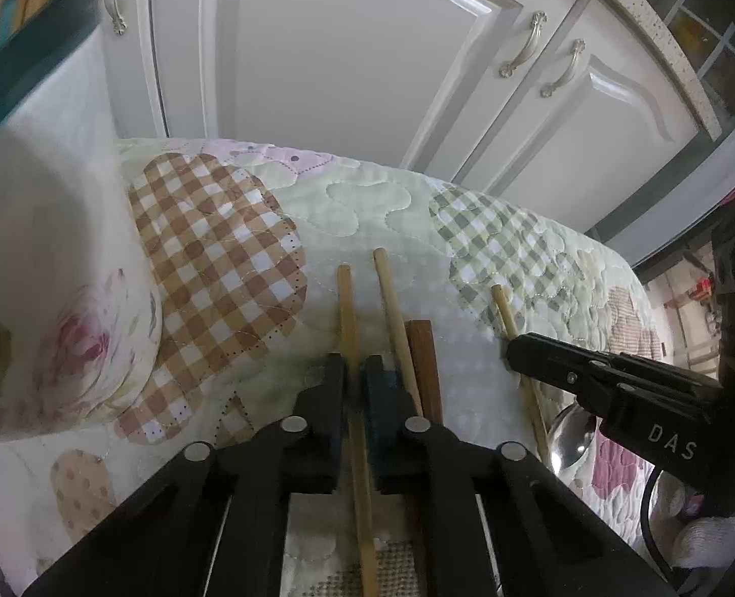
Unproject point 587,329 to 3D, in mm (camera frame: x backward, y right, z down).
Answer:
(-180, 156, 22)

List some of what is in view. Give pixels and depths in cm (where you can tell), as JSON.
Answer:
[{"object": "quilted patchwork cloth", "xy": [366, 199], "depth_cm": 16.2}, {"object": "floral cup", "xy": [37, 285]}]

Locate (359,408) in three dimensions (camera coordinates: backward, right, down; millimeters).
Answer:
(-116, -3, 43)

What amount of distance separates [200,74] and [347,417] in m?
0.376

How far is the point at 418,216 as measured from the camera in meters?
0.168

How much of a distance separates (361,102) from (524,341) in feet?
1.087

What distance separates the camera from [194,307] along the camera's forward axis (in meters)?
0.117

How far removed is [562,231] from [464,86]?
0.756ft

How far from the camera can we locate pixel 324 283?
138 millimetres

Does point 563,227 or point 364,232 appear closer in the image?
point 364,232

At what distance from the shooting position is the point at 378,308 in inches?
5.50

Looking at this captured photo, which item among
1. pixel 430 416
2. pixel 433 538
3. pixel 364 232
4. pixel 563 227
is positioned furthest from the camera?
pixel 563 227

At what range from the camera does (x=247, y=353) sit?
0.117 metres

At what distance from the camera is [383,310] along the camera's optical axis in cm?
14.0

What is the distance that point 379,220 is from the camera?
0.159 meters

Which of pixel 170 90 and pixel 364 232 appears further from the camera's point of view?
pixel 170 90

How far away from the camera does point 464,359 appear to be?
0.472ft

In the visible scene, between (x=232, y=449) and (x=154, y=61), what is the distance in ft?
1.295
